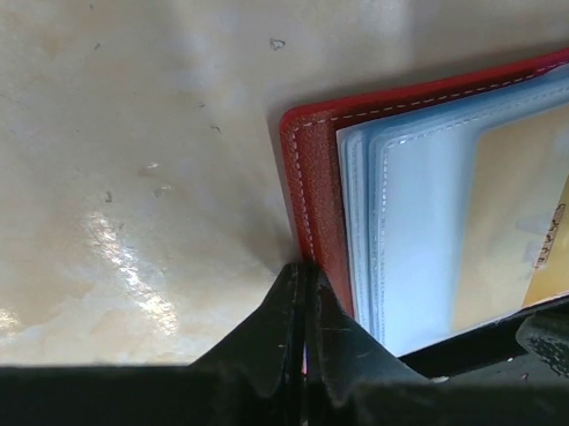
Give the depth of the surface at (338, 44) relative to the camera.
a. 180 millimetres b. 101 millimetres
b.
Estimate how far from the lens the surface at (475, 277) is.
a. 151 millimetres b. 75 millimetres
a.
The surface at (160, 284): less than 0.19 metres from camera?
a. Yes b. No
a.
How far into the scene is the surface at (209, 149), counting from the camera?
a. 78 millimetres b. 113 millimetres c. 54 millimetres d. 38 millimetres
b.
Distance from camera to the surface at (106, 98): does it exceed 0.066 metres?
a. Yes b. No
a.
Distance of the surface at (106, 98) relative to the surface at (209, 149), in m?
0.024 metres
